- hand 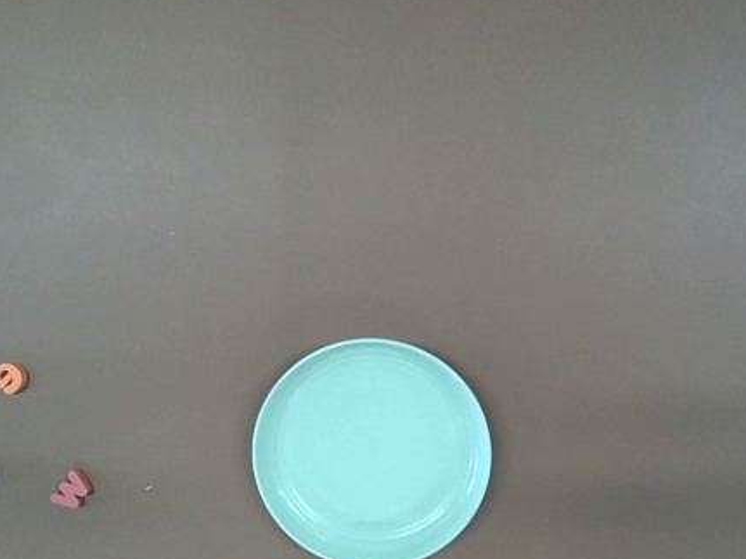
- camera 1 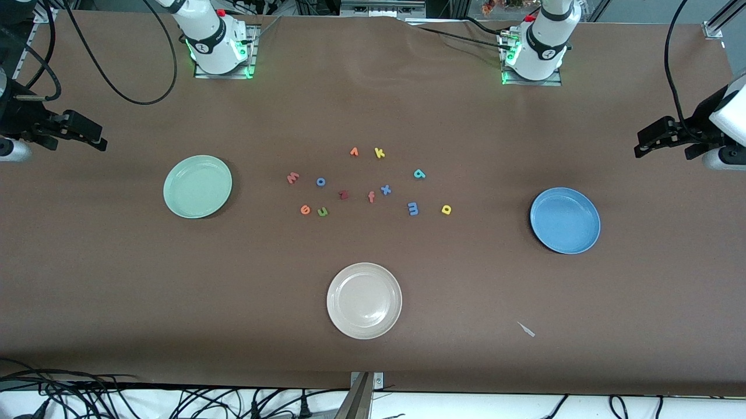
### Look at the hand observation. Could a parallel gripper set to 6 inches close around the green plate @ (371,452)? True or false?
false

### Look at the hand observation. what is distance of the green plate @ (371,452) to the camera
Looks like 22.6 inches.

